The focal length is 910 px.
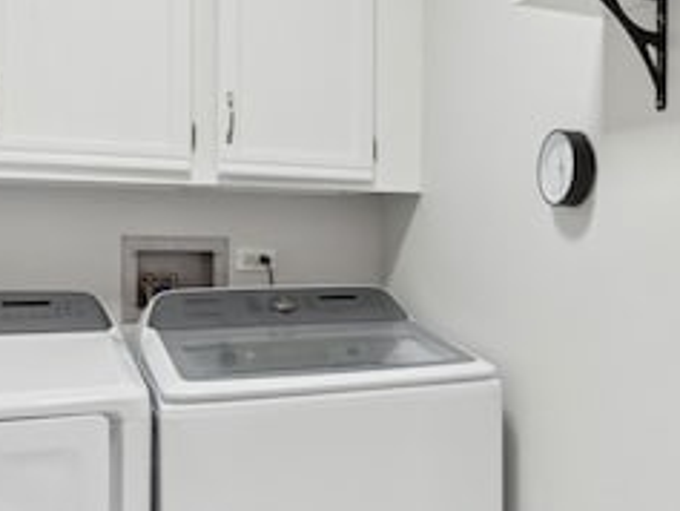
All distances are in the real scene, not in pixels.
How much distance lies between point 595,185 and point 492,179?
1.43 feet

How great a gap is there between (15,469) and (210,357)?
1.55ft

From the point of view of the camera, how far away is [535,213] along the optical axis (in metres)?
1.99

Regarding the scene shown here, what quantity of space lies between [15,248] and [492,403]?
1.33m

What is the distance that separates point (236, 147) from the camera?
2.42 metres

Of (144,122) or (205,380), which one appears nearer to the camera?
(205,380)

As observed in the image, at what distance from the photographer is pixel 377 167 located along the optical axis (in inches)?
100

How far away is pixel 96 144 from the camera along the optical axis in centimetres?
232

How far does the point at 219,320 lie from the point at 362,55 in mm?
807

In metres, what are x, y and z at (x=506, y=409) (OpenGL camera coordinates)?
(0.39, -0.36, -2.10)

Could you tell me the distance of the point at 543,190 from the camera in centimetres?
189

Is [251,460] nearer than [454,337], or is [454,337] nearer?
[251,460]

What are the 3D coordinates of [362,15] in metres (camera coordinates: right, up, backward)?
(0.07, 0.65, -2.52)

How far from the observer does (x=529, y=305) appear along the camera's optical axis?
2009mm

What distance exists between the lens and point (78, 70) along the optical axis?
2307 millimetres

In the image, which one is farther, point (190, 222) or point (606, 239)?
point (190, 222)

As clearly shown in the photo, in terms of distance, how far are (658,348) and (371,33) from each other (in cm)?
132

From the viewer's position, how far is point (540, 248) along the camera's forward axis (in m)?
1.97

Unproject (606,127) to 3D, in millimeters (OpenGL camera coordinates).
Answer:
(526, 252, -1743)

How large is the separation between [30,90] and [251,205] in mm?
676

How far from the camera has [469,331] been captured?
7.47ft
